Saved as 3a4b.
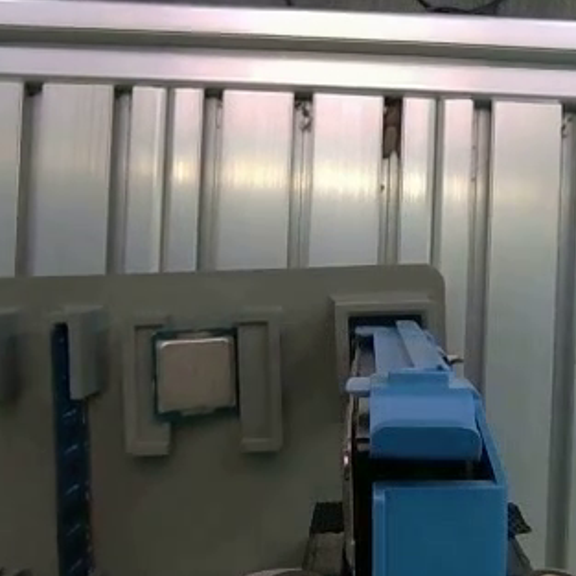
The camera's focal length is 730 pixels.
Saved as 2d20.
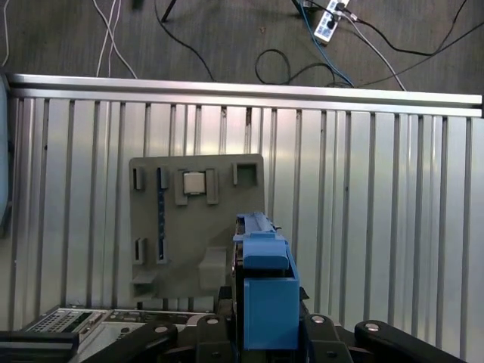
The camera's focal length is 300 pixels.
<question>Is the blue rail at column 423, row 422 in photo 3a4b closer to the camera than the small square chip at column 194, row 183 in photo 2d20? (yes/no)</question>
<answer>yes</answer>
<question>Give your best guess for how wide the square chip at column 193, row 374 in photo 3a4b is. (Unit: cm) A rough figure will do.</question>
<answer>3 cm</answer>
